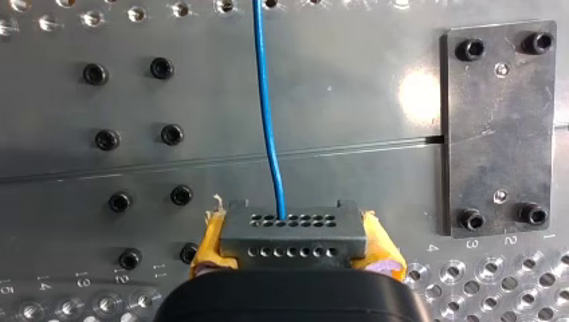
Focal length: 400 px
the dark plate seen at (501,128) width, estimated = 51 mm
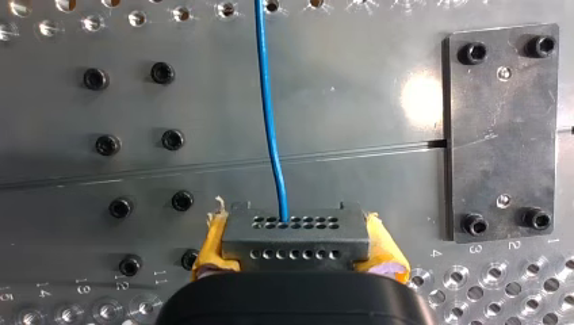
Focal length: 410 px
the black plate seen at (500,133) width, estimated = 51 mm
